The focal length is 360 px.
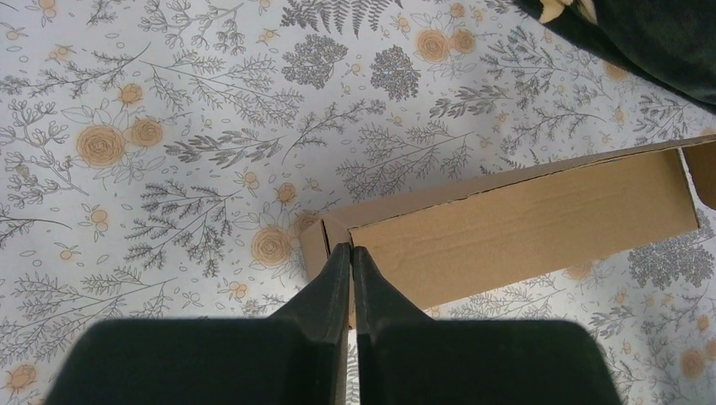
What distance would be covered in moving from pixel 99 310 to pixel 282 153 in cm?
22.0

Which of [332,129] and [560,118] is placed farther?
[560,118]

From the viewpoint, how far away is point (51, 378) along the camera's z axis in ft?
1.026

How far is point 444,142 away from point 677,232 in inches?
8.88

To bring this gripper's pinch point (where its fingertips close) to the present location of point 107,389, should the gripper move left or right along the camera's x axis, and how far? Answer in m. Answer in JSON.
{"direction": "left", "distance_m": 0.019}

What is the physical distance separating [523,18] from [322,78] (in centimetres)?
27.0

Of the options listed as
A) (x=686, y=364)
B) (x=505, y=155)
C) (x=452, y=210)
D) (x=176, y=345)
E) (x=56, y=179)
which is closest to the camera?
(x=176, y=345)

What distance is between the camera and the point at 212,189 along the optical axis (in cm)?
35.3

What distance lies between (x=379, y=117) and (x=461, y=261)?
233 mm

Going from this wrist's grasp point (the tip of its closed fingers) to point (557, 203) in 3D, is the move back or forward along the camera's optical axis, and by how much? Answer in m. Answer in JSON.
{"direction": "forward", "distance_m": 0.073}

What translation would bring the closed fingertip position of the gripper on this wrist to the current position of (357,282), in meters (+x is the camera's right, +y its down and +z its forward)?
(0.002, 0.003, -0.044)

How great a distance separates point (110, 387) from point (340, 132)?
36.8 centimetres

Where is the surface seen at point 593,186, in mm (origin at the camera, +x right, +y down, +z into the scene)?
(149, -13, 229)

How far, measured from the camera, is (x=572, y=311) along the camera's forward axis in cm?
43.7

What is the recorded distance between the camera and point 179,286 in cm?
34.0

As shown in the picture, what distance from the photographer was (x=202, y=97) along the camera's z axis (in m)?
0.356

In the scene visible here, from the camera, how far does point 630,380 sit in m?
0.450

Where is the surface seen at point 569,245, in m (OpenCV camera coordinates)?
(0.130, 0.024, 0.223)

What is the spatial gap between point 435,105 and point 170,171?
0.940 ft

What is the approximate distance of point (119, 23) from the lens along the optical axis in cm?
34.3

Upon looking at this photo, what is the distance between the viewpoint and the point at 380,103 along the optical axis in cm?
39.8

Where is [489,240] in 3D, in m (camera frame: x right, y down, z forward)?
(0.075, 0.020, 0.211)

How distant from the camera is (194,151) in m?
0.351

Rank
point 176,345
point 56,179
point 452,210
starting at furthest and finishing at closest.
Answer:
point 56,179
point 452,210
point 176,345

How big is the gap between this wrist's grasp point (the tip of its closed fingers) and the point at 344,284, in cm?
4.8

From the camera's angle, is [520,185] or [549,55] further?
[549,55]
